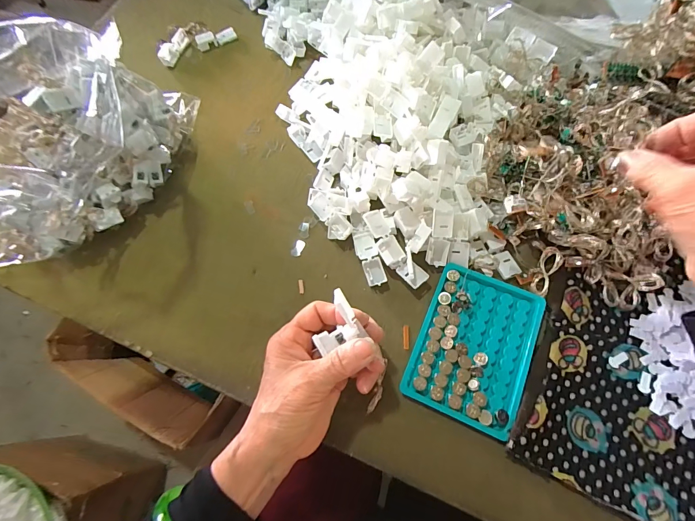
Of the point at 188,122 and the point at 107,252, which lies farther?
the point at 188,122

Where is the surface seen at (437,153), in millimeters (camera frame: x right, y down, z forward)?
(88, -105, 340)

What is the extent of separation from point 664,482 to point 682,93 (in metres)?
0.38

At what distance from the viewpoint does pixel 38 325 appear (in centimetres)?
118.2

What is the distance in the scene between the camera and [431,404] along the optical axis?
0.30 m

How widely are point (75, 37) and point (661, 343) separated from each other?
578 mm

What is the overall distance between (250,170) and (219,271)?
0.417ft

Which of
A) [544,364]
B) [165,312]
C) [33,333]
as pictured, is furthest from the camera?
[33,333]

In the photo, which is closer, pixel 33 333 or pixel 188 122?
pixel 188 122

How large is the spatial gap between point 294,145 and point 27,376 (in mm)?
1287

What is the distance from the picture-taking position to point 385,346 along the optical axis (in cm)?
32.1

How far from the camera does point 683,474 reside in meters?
0.27

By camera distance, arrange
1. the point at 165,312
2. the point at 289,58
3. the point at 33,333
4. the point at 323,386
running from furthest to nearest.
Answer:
the point at 33,333 > the point at 289,58 > the point at 165,312 > the point at 323,386

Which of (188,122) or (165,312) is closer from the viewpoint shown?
(165,312)

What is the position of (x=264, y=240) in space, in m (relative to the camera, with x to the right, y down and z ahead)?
(-0.088, -0.022, 0.370)

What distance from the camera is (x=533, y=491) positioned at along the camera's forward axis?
0.895 ft

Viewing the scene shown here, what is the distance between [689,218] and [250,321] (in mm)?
332

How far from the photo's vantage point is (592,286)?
1.072 feet

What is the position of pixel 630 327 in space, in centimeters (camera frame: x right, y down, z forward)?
(25.1, 6.0, 31.1)

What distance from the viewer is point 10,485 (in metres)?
0.65

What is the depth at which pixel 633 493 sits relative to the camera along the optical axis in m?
0.27

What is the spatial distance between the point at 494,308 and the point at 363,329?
13.4cm

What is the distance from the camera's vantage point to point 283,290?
0.35 metres
